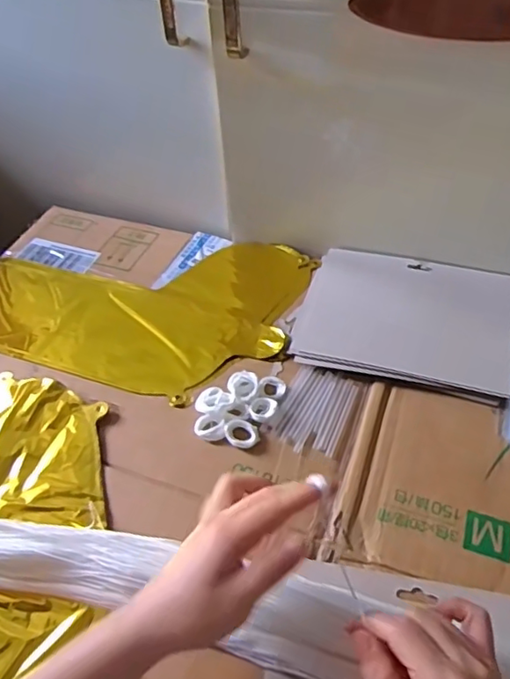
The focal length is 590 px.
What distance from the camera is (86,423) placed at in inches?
20.76

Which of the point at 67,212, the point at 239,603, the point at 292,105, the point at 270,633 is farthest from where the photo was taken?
the point at 67,212

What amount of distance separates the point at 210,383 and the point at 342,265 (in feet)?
0.70

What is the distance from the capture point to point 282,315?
0.62 meters

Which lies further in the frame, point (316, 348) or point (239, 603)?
point (316, 348)

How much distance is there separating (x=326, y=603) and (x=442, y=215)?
431 mm

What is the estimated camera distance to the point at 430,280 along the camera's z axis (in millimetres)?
632

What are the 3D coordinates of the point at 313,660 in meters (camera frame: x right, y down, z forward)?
(0.039, 0.214, 0.401)

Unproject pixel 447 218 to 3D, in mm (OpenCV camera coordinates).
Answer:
(213, -135, 653)

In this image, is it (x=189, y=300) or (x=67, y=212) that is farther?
(x=67, y=212)

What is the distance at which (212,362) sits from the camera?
22.73 inches

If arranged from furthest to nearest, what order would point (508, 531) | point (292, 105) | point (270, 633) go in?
point (292, 105)
point (508, 531)
point (270, 633)

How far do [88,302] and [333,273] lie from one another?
271mm

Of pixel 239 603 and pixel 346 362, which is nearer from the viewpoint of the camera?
pixel 239 603

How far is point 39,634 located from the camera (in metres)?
0.42

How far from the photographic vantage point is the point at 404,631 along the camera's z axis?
330 mm

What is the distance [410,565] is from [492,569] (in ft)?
0.19

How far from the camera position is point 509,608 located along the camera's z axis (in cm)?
40.9

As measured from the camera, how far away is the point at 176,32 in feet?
1.82

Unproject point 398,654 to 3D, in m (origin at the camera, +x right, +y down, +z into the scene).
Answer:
(0.078, 0.170, 0.324)

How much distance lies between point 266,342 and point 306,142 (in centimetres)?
22.8

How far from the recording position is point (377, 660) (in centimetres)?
32.6

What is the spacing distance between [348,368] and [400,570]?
0.19m
